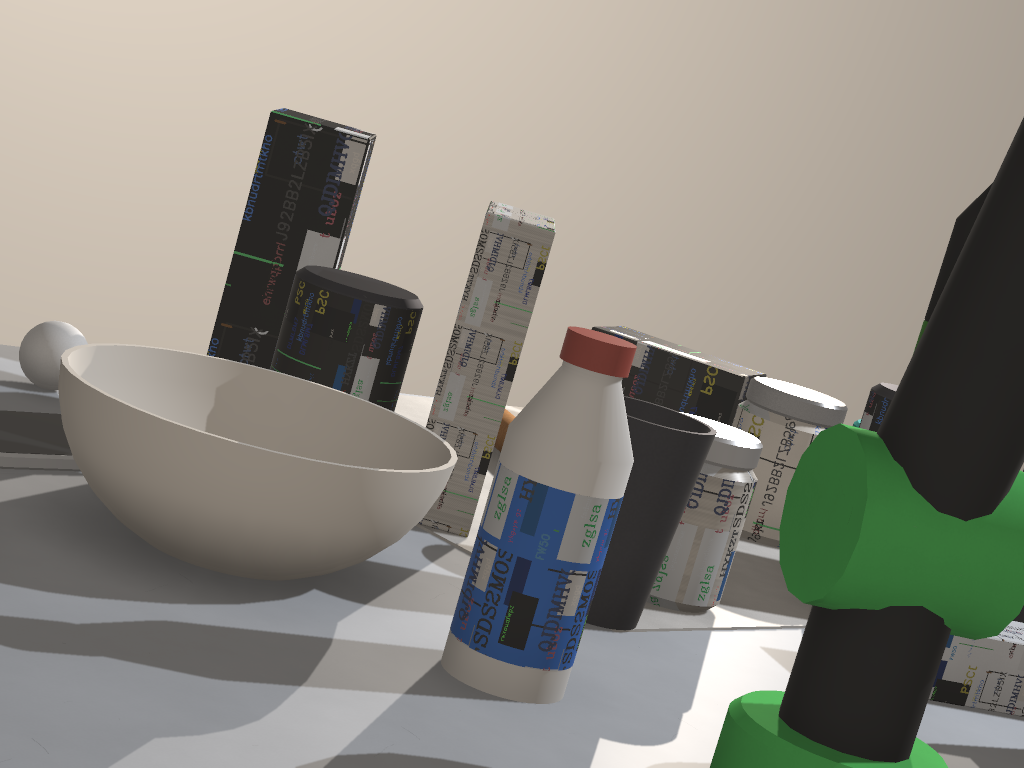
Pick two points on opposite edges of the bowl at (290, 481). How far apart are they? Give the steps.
True span ~ 16.4 cm
Edges: (63, 425), (424, 515)
Apparent span = sqrt((424 - 63)**2 + (515 - 425)**2) = 372 px
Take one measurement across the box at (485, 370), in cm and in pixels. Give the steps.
True span ~ 3.7 cm
Edges: (445, 359), (512, 378)
Apparent span = sqrt((512 - 445)**2 + (378 - 359)**2) = 70 px
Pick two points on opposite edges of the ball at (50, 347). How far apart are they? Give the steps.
True span ~ 3.8 cm
Edges: (30, 379), (66, 323)
Apparent span = sqrt((66 - 30)**2 + (379 - 323)**2) = 67 px
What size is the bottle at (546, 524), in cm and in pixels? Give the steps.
True span ~ 15.6 cm
Edges: (496, 695), (603, 333)
Apparent span = sqrt((603 - 496)**2 + (695 - 333)**2) = 377 px
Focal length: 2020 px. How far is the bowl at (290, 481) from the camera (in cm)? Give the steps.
Distance from the camera = focal length * true span / apparent span = 2020 * 16.4 / 372 = 89.1 cm
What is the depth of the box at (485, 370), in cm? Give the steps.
Distance from the camera = focal length * true span / apparent span = 2020 * 3.7 / 70 = 106.8 cm
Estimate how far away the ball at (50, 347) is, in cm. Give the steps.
Distance from the camera = focal length * true span / apparent span = 2020 * 3.8 / 67 = 114.6 cm
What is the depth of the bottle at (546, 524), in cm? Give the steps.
Distance from the camera = focal length * true span / apparent span = 2020 * 15.6 / 377 = 83.6 cm
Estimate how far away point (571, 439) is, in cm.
82.4
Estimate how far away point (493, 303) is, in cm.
106.8
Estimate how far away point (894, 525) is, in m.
0.748
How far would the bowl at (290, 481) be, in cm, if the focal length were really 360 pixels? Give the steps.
Distance from the camera = focal length * true span / apparent span = 360 * 16.4 / 372 = 15.9 cm
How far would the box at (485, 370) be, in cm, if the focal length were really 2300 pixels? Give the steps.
Distance from the camera = focal length * true span / apparent span = 2300 * 3.7 / 70 = 121.6 cm
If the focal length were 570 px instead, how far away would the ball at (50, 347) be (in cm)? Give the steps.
Distance from the camera = focal length * true span / apparent span = 570 * 3.8 / 67 = 32.3 cm
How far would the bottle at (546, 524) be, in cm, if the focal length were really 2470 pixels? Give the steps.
Distance from the camera = focal length * true span / apparent span = 2470 * 15.6 / 377 = 102.2 cm
